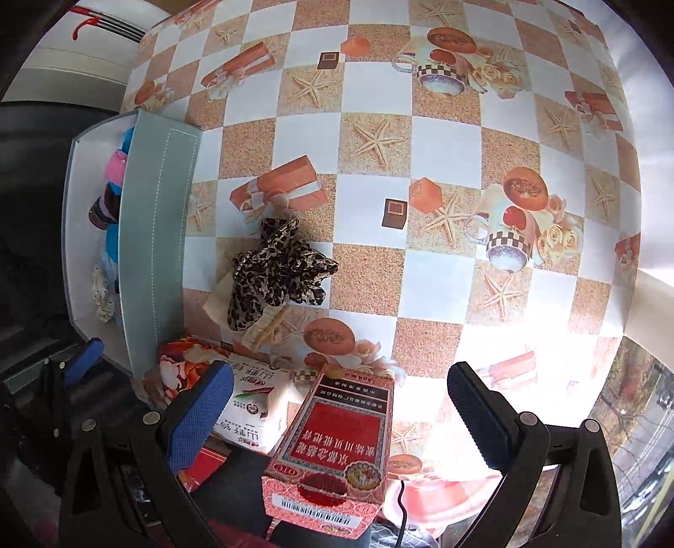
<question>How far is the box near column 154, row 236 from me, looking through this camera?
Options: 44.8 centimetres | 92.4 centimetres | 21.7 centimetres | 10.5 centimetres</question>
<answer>21.7 centimetres</answer>
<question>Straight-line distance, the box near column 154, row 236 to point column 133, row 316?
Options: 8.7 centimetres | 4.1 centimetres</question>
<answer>8.7 centimetres</answer>
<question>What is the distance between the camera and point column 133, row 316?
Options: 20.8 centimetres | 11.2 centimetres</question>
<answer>20.8 centimetres</answer>
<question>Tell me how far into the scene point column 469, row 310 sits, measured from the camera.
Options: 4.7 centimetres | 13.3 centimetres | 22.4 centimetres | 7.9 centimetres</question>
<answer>22.4 centimetres</answer>
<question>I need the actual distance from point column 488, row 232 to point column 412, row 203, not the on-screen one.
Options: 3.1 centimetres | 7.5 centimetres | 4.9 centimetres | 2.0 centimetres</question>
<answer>7.5 centimetres</answer>
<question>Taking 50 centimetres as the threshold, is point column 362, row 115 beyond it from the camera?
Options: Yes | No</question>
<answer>No</answer>
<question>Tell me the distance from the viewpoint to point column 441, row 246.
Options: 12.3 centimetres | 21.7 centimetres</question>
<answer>21.7 centimetres</answer>
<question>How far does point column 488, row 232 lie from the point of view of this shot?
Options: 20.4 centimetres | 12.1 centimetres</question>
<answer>20.4 centimetres</answer>
